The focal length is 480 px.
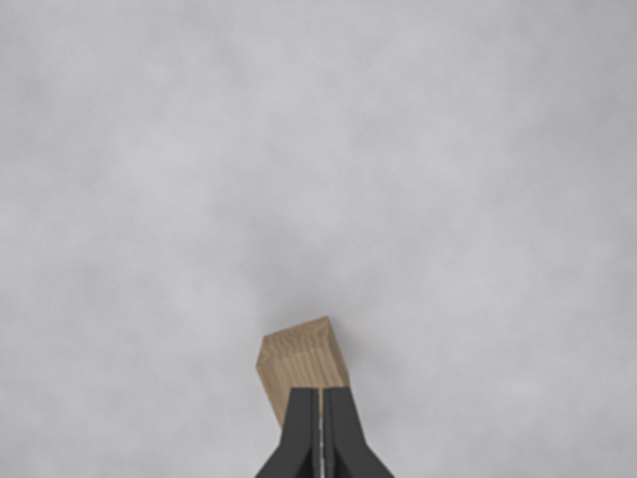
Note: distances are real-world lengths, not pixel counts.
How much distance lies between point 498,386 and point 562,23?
15.6 cm

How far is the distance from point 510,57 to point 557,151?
0.140 ft

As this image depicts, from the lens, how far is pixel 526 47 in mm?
187

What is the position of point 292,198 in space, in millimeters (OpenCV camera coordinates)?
(-11, -17, 200)

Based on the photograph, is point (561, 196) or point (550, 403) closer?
point (561, 196)

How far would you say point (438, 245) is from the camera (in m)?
0.20

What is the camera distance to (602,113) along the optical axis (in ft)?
0.63

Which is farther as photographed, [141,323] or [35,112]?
[141,323]

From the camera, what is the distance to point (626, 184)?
0.20 meters

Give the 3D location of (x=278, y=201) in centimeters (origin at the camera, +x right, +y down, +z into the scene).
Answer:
(-1.7, -1.6, 20.0)

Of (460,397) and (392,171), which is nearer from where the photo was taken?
(392,171)

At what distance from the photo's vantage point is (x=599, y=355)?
8.50 inches

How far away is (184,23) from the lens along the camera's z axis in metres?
0.18

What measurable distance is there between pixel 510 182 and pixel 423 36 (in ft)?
0.23

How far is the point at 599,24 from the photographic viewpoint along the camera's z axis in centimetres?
18.5

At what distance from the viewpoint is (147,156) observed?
0.643ft

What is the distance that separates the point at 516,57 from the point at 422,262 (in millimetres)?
90
